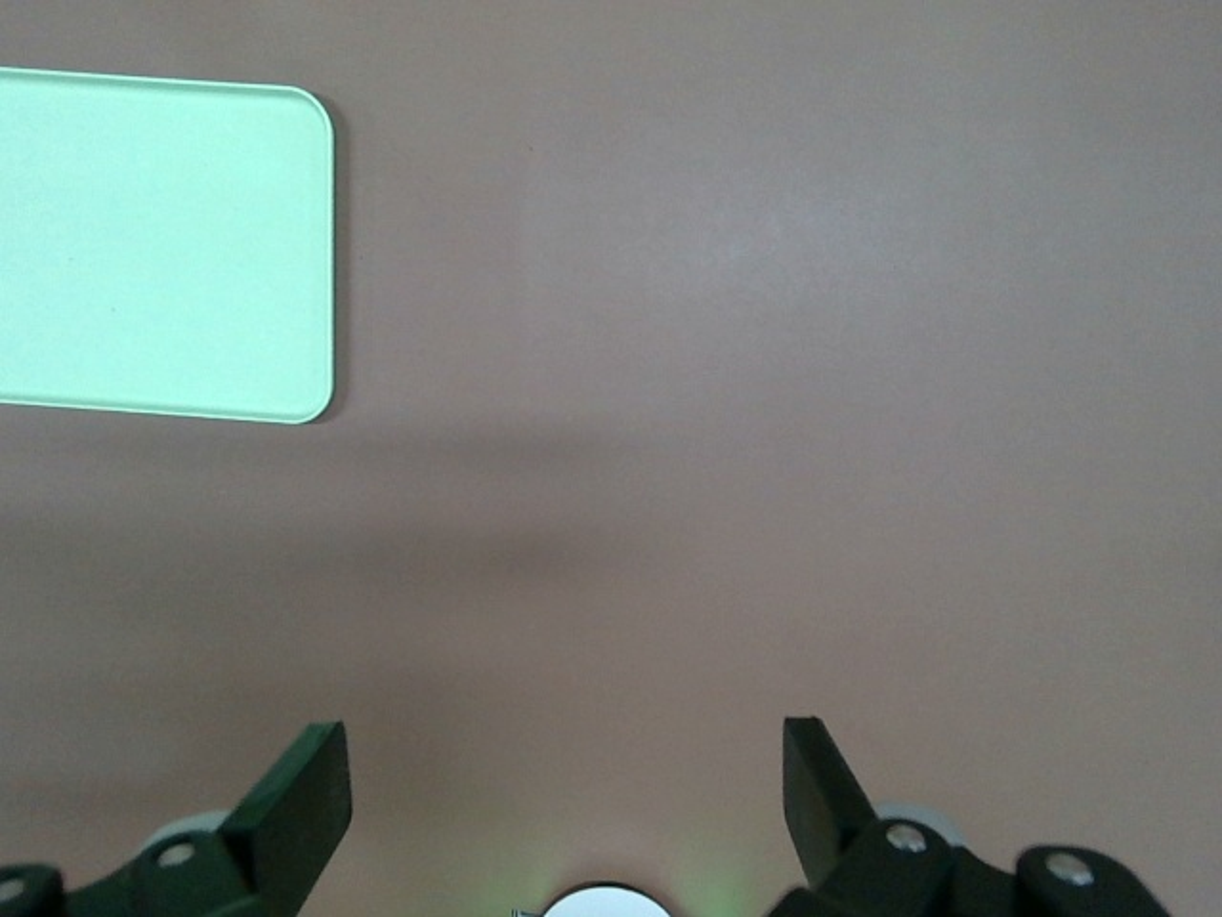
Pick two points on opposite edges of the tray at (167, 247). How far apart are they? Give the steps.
Real span: about 26.7 cm
Opposite edges: (167, 81), (167, 413)
Span in the image = 413 - 81 = 332 px
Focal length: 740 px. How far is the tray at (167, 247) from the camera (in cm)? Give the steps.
Distance from the camera = focal length * real span / span in the image = 740 * 26.7 / 332 = 59.5 cm
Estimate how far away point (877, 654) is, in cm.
64.0
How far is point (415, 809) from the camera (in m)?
0.688
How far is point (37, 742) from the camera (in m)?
0.694
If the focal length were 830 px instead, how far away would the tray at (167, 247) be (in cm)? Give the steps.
Distance from the camera = focal length * real span / span in the image = 830 * 26.7 / 332 = 66.8 cm
